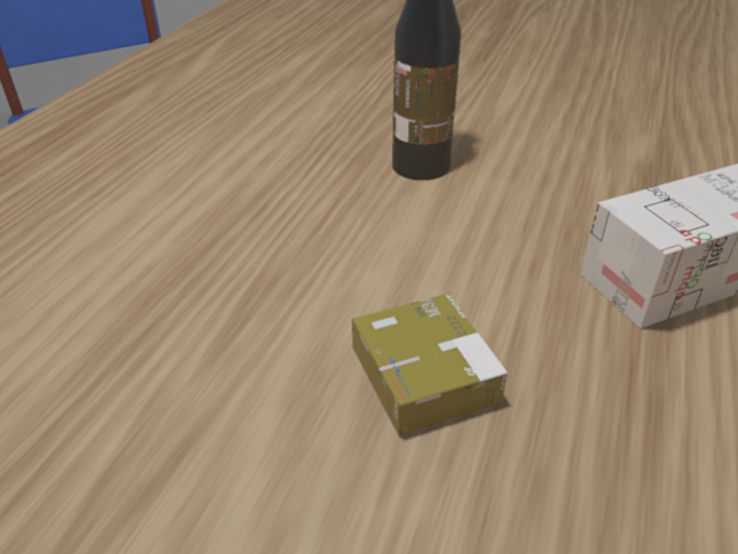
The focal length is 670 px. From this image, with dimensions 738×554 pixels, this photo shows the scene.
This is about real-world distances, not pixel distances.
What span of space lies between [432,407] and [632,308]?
18.6 centimetres

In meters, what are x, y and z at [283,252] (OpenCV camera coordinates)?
(-0.074, -0.021, 0.578)

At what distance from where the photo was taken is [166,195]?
0.65 metres

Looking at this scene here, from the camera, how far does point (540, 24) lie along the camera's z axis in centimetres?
102.0

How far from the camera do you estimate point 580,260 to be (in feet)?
1.86

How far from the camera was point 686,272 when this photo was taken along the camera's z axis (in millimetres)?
484

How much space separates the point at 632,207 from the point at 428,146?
21.2cm

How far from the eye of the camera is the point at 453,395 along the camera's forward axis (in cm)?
42.3

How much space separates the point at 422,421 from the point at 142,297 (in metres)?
0.25

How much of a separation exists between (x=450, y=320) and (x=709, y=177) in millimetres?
250

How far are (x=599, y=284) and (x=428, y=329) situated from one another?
16.2 cm

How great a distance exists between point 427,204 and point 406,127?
0.08 meters

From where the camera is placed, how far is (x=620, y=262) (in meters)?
0.50

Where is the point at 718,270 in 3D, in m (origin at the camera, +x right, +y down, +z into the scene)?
(0.259, -0.005, 0.500)

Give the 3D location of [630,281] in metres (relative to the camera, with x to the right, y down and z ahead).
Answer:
(0.193, 0.003, 0.499)

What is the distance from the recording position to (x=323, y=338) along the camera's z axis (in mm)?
495

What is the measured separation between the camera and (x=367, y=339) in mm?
452

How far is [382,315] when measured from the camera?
1.545 feet
